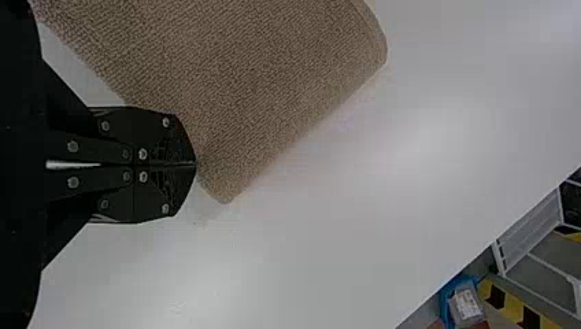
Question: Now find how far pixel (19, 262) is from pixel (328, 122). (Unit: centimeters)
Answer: 22.5 centimeters

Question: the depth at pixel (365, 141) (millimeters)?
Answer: 294 millimeters

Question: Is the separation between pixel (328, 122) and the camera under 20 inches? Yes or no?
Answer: yes

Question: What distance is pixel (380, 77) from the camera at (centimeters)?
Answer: 28.1 centimeters

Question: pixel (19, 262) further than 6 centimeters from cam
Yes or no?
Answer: yes

